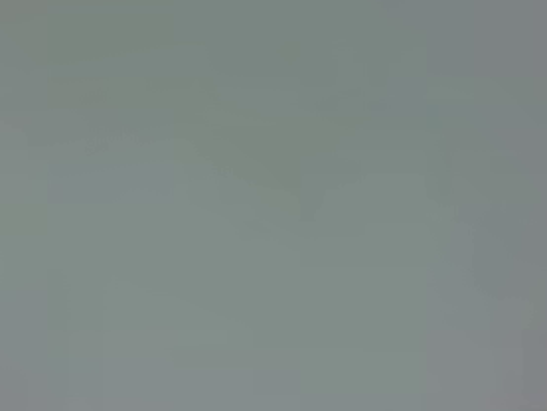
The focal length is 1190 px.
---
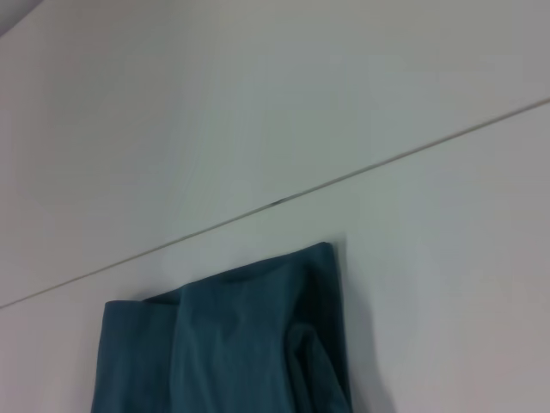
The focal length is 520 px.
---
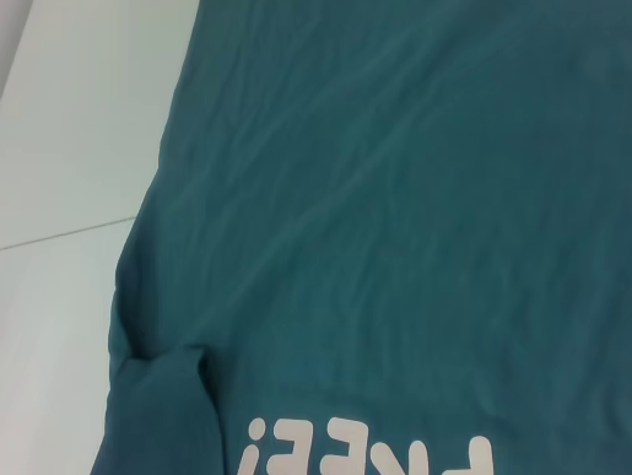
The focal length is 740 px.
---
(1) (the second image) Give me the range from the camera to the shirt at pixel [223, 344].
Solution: 381 mm.
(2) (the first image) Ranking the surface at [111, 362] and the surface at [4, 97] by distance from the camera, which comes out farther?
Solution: The surface at [4, 97] is more distant.
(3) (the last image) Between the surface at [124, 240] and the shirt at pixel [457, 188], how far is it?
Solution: ~325 mm
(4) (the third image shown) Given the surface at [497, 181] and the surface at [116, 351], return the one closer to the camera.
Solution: It looks like the surface at [497, 181] is nearer.
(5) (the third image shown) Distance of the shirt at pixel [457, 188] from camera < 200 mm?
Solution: No
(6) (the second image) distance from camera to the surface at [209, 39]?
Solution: Close to 606 mm.
